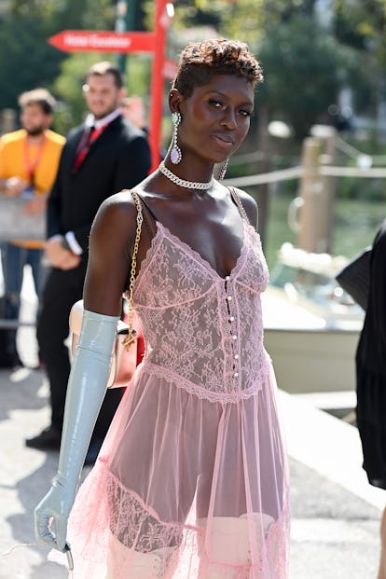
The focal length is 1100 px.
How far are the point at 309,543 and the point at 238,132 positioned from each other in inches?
99.7

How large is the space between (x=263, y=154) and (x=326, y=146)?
1667 millimetres

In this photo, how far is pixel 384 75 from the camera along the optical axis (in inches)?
1939

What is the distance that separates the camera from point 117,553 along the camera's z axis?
2689 millimetres

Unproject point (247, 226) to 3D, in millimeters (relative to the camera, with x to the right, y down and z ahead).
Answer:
(146, -170, 2965)

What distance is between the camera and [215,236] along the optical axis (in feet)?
9.25

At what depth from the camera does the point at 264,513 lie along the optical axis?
2.72 metres

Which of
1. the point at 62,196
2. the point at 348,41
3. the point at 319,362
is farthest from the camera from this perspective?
the point at 348,41

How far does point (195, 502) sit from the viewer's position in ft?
8.92

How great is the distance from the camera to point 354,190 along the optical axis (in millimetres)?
33406

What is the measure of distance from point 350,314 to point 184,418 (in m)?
6.17

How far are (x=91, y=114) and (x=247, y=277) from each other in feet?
11.7

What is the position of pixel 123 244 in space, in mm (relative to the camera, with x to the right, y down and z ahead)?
(-170, -109, 2701)

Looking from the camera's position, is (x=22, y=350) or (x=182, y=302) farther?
(x=22, y=350)

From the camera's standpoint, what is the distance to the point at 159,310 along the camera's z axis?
2.75m

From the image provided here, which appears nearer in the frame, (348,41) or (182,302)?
(182,302)

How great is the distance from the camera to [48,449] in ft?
19.6

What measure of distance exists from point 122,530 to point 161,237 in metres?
0.73

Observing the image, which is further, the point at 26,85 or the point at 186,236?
the point at 26,85

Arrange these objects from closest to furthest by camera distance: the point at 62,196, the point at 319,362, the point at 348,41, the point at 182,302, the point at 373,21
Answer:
the point at 182,302, the point at 62,196, the point at 319,362, the point at 373,21, the point at 348,41

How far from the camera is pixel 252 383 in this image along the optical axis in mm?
2789

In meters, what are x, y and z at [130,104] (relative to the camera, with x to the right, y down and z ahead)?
(-0.46, -1.38, 8.25)

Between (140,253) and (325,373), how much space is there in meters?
6.04
